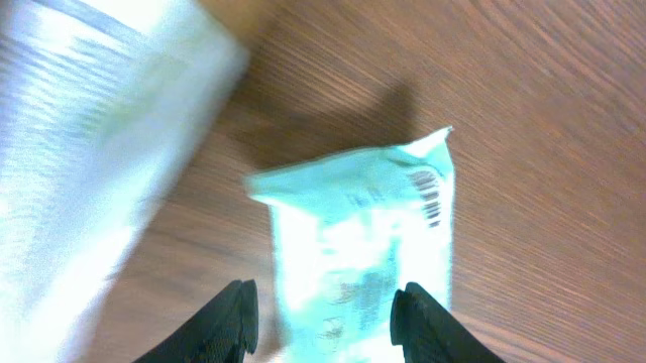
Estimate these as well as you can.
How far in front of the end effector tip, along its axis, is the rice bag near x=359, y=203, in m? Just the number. 0.021
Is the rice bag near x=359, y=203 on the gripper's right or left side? right
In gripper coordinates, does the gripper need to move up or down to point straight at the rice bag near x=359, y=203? up
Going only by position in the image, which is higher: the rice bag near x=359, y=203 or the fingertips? the rice bag near x=359, y=203
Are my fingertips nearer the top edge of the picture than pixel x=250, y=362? yes
